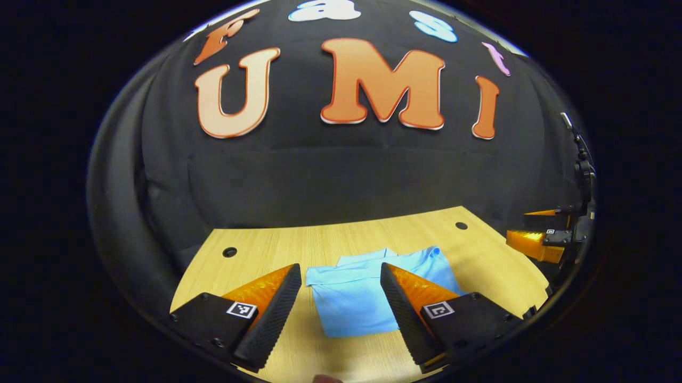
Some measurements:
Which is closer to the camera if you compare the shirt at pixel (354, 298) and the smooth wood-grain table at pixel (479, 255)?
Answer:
shirt
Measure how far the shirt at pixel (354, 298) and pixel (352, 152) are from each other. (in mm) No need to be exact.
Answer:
428
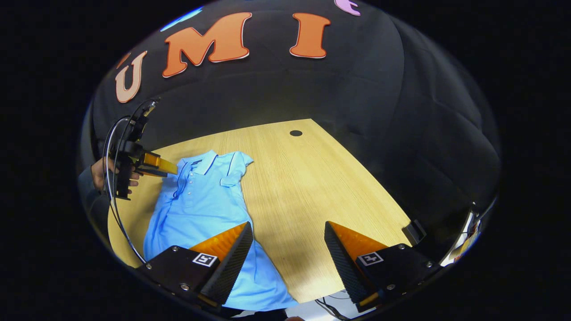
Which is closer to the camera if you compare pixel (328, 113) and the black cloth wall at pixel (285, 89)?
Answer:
black cloth wall at pixel (285, 89)
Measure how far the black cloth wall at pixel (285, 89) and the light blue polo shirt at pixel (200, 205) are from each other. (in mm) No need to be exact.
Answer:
540
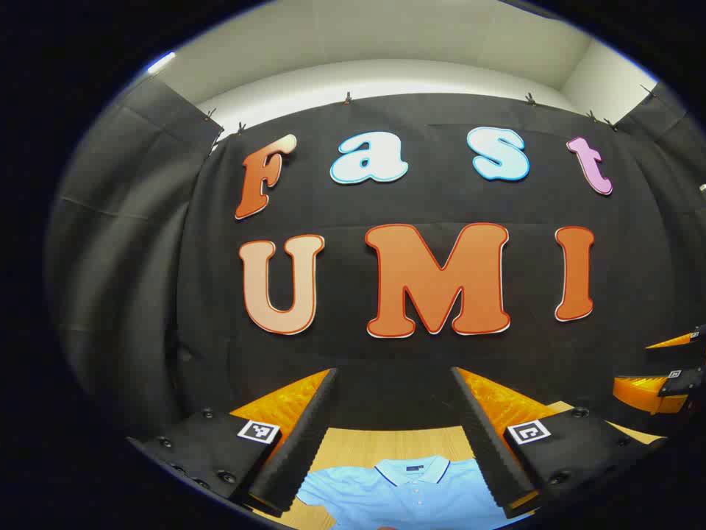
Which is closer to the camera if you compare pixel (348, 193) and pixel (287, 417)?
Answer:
pixel (287, 417)
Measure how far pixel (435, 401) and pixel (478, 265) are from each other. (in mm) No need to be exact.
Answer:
462
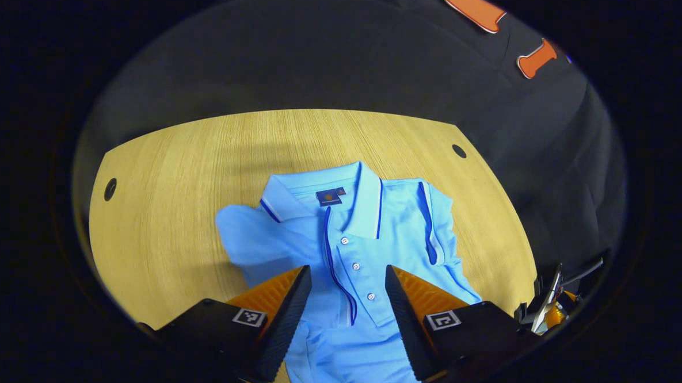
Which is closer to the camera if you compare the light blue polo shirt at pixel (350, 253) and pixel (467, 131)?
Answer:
light blue polo shirt at pixel (350, 253)
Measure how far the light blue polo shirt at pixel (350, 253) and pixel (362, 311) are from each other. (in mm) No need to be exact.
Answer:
86
